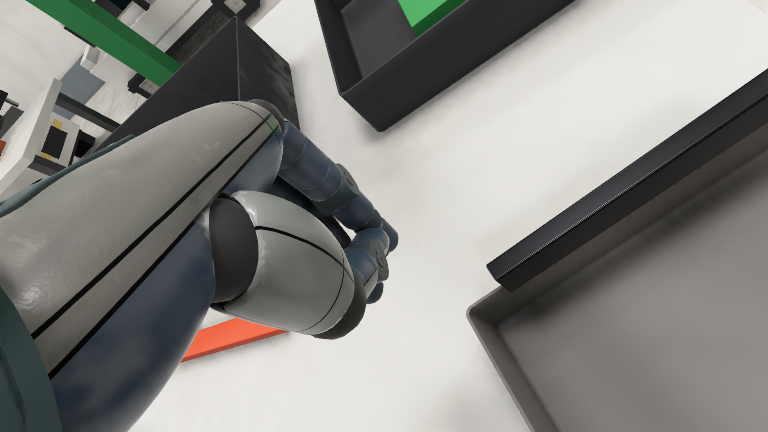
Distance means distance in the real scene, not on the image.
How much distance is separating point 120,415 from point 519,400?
0.906ft

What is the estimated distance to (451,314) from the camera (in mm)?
401

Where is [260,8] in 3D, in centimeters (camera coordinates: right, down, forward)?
(-99.3, -166.8, 320.7)

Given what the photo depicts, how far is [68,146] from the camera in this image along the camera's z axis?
151.21 inches

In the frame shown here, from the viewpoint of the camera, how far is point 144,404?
62 millimetres

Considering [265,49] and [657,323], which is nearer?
[657,323]

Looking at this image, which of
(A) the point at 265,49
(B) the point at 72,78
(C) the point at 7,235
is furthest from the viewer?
(B) the point at 72,78

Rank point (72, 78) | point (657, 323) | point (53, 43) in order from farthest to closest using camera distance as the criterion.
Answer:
point (72, 78) > point (53, 43) > point (657, 323)

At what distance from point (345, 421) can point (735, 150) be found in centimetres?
41.6

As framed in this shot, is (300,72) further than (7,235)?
Yes

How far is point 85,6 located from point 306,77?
115.96 inches

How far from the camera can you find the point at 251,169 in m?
0.096

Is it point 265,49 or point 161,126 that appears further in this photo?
point 265,49

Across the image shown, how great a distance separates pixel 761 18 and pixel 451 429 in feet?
1.485

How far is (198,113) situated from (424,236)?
0.370 metres

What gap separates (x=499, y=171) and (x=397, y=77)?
17.3 centimetres

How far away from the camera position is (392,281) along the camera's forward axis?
45.5 cm

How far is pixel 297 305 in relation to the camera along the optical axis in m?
0.093

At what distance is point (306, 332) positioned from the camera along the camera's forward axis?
0.108m

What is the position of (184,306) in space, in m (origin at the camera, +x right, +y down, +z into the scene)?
(-0.033, 0.015, 0.065)

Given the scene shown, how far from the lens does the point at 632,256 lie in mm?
330

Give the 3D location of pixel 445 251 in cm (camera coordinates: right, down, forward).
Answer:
(6.7, 3.8, 43.2)

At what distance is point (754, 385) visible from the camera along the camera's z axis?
262 mm
